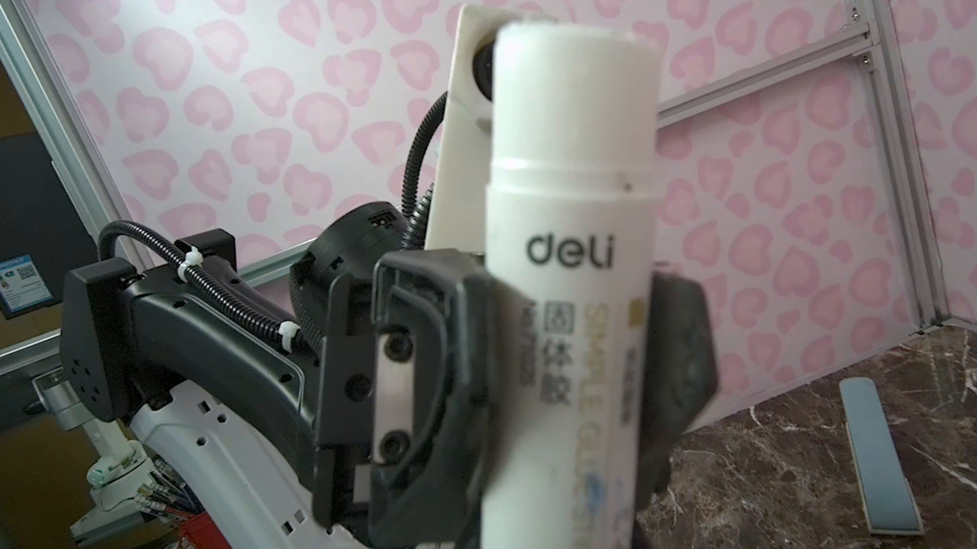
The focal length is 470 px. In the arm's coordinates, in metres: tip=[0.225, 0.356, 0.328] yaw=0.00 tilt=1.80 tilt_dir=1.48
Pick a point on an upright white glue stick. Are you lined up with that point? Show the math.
Upright white glue stick: at (565, 272)
Going straight down, the gripper lands: below the image
Offset right in the image ≈ 0.021 m
Offset up in the image ≈ -0.025 m (as if seen from straight overhead; perspective puts the point's pixel above the landing spot)
Image right, in the arm's axes = (cos(yaw), sin(yaw)) = (cos(0.00), sin(0.00)) = (1.000, 0.000)
Image up, in the arm's axes = (-sin(yaw), cos(yaw)) = (0.000, 1.000)
Move = offset right × image right + offset up × image up = 0.021 × (1.000, 0.000) + (-0.025) × (0.000, 1.000) = (0.021, -0.025) m
New position = tip + move = (0.225, 0.356) + (0.021, -0.025) = (0.246, 0.331) m
Length of the move = √(0.021² + (-0.025)²) = 0.033 m
Lined up (within 0.02 m)? 0.033 ≥ 0.02, so no
